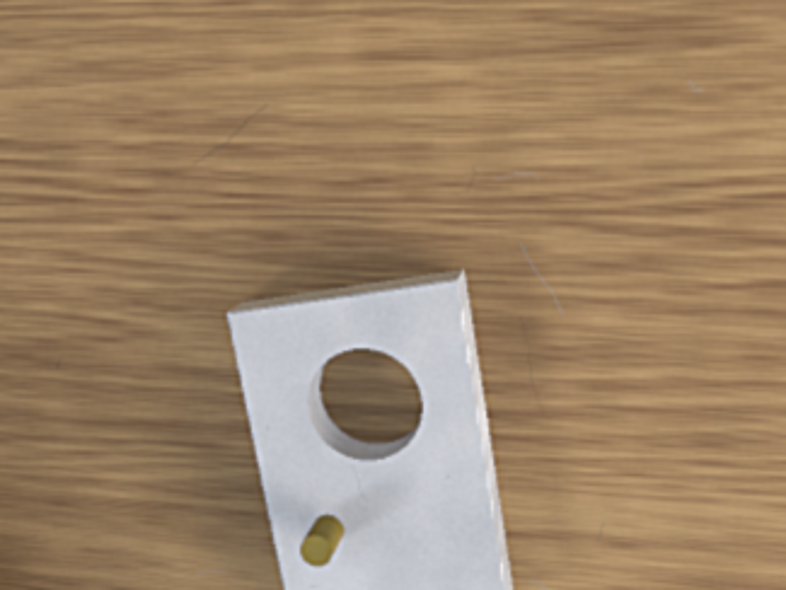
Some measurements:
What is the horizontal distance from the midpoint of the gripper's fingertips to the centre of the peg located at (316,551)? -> ~0.012 m
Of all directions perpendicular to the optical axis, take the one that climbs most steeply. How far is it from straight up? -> ~76 deg
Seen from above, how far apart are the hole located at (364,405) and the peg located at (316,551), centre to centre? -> ~0.031 m
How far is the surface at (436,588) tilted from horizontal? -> ~0 deg
